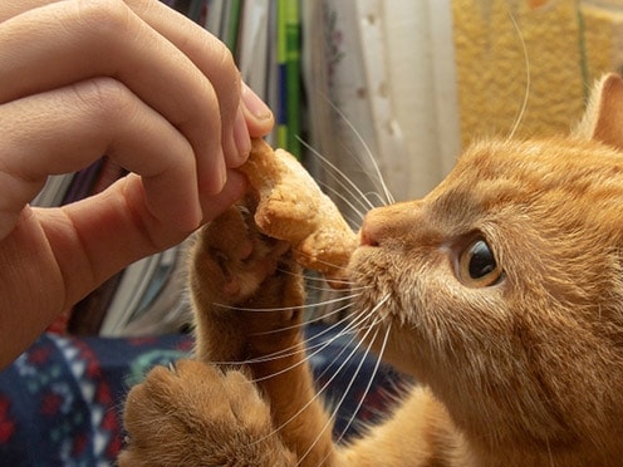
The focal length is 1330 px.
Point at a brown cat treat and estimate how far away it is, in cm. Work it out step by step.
Pixel: (298, 211)
Edges: (253, 139), (342, 273)
Apparent span = √((342 − 253)² + (273 − 139)²) = 161 px
True span ≈ 3.7 cm
Distance from the camera = focal length × true span ÷ apparent span = 1330 × 3.7 ÷ 161 = 30.6 cm
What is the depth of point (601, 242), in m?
0.31
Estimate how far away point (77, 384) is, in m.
0.43
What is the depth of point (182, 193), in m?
0.28
